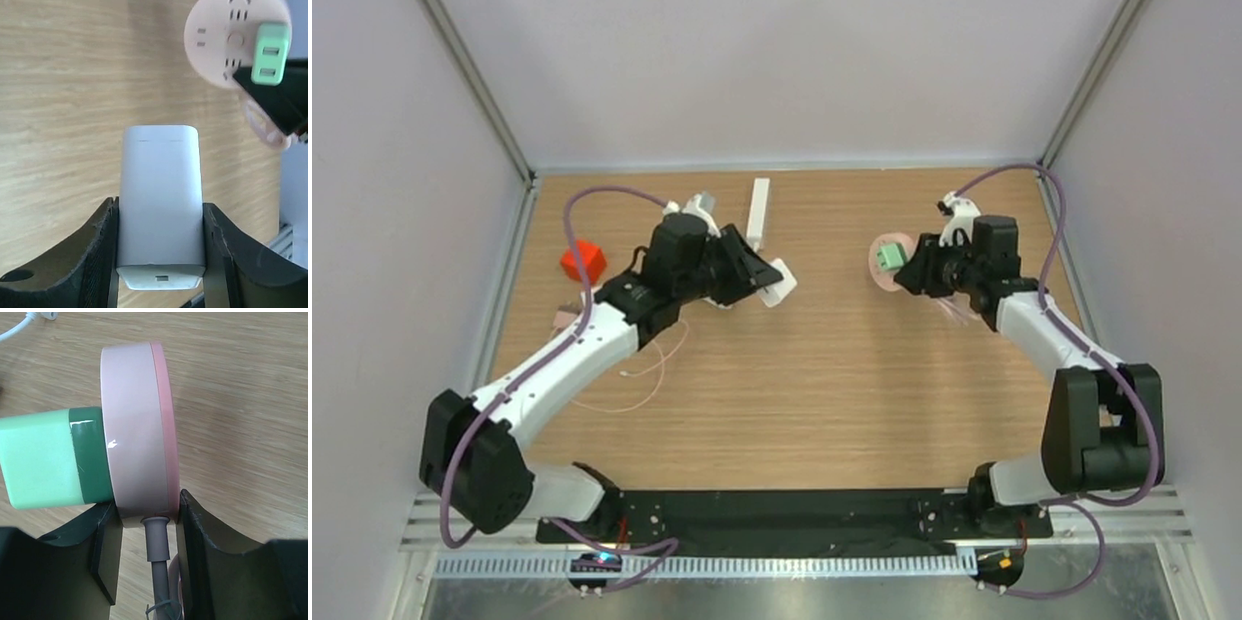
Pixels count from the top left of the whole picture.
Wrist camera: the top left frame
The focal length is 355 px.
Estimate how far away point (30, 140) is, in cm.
32.1
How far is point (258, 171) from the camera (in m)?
0.656
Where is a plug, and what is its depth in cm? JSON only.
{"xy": [270, 54], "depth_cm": 28.6}
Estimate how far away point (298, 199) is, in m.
0.779
